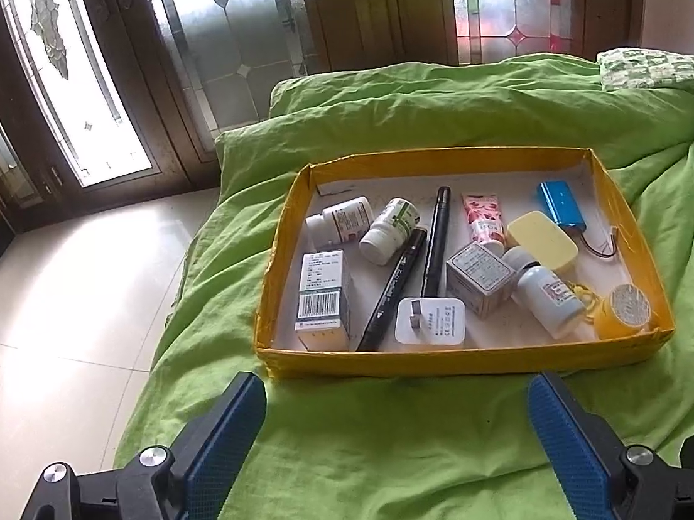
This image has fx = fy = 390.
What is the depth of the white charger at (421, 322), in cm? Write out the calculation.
True size ≈ 4.9 cm
Endpoints: (395, 322), (465, 322)
Size in the image = 465 - 395 = 70 px
Distance = focal length × true size / size in the image = 390 × 4.9 / 70 = 27.3 cm
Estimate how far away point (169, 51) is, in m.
0.962
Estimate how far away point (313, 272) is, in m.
0.302
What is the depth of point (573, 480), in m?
0.075
